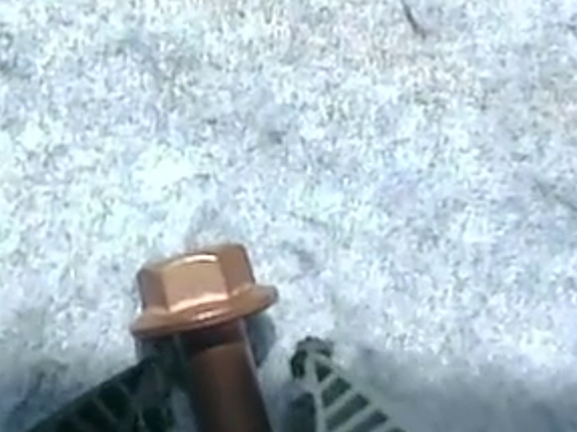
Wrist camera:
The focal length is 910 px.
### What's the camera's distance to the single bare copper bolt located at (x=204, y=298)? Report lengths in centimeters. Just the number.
11.6

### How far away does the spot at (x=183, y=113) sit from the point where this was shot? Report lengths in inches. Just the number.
5.3

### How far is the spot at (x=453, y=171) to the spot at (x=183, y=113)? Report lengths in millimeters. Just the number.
45

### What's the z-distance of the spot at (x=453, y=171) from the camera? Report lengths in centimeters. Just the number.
14.9

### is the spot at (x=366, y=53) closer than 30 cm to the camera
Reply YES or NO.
YES.

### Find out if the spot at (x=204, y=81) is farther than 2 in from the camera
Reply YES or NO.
YES.

